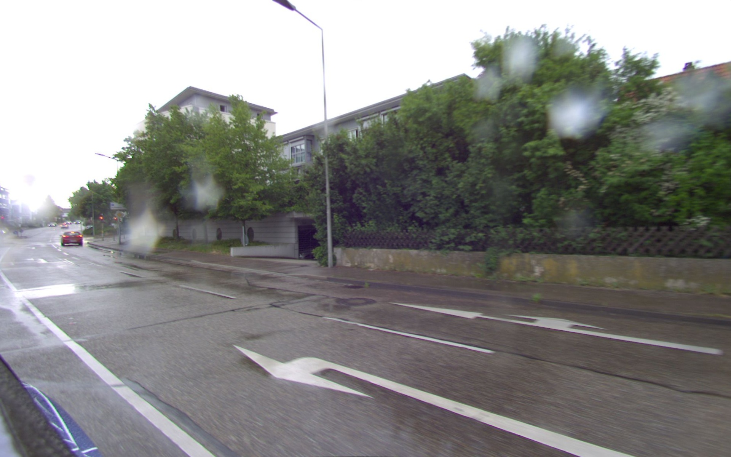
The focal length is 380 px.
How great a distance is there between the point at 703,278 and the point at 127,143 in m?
32.8

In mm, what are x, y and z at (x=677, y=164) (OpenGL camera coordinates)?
(6259, 1204, -7480)

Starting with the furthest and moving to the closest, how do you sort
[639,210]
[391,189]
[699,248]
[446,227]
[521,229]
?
[391,189] > [446,227] > [521,229] > [639,210] > [699,248]

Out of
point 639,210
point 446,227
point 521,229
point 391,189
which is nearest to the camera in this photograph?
point 639,210

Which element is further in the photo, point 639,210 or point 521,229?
point 521,229

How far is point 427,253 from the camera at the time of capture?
36.7 feet

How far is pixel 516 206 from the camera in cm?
981

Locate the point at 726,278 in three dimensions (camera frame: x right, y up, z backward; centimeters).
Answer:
(673, -91, -697)

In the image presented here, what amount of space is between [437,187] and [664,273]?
18.3ft

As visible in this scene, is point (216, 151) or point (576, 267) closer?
point (576, 267)

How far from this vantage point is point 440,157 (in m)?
11.8

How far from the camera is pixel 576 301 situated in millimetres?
8587

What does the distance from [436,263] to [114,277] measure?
10.6 metres

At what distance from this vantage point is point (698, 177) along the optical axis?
7.27m

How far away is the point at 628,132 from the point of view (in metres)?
8.14

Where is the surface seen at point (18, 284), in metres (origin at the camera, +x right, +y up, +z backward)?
(-10.48, -1.70, -11.66)

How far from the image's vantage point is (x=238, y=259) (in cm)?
1932

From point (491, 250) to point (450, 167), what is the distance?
2.62 metres

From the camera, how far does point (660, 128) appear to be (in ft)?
25.0

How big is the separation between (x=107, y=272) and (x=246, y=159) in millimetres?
8215

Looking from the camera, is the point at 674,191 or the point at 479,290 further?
the point at 479,290

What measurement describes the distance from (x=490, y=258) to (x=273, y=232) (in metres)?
16.4

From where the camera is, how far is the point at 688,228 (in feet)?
24.8
